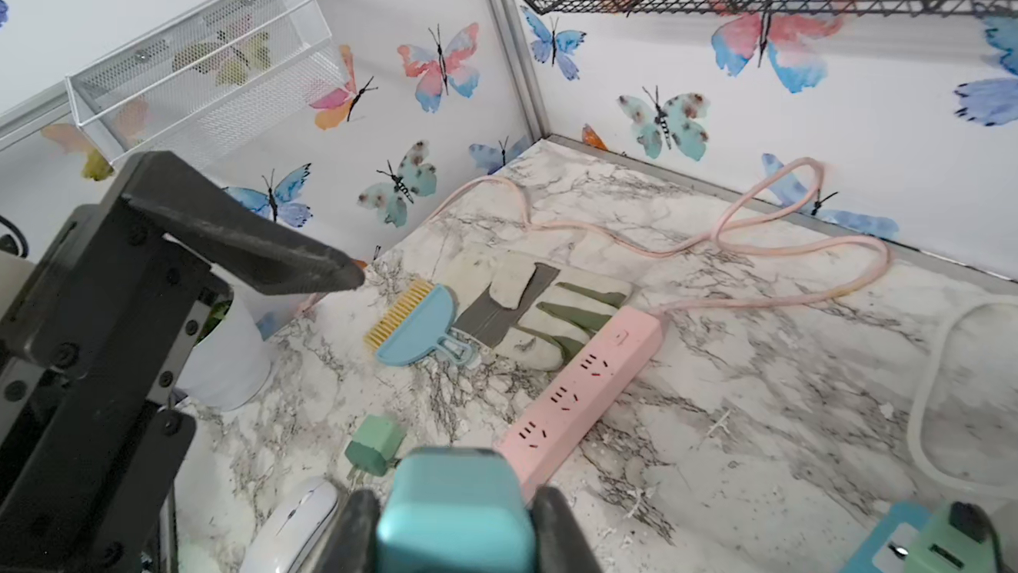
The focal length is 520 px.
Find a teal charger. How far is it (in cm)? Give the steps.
Position in the image: (454, 521)
Endpoints: (376, 570), (534, 570)
Size in pixels = 534 - 376 = 158 px
True size ≈ 2.4 cm
Depth = focal length × true size / size in pixels = 520 × 2.4 / 158 = 7.9 cm
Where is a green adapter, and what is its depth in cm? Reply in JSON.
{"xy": [952, 553], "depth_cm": 25.9}
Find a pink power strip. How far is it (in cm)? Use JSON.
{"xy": [552, 425], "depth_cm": 44.7}
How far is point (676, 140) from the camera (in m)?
0.681
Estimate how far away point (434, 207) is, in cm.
91.2
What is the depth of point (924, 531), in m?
0.268
